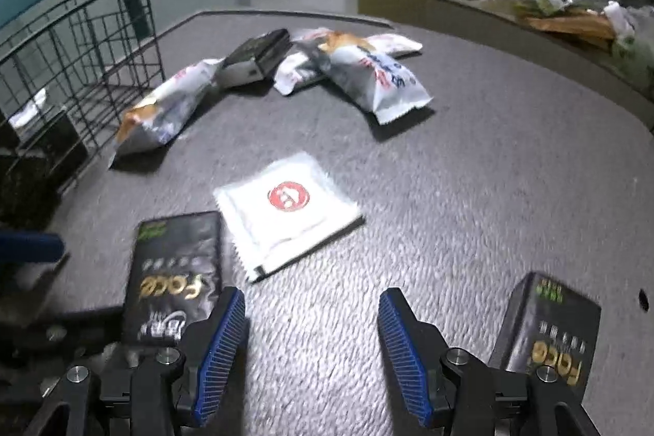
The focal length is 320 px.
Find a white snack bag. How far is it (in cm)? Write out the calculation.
Location: (285, 208)
Edge pixels: (232, 236), (335, 185)
Span in the image = √((335 − 232)² + (236 − 185)²) = 115 px
Physical span ≈ 6.5 cm
Distance = focal length × physical span ÷ span in the image = 320 × 6.5 ÷ 115 = 18.1 cm
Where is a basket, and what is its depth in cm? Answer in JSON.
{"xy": [59, 90], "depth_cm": 57.9}
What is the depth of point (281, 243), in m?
0.167
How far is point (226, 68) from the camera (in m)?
0.245
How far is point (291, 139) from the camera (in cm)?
21.7
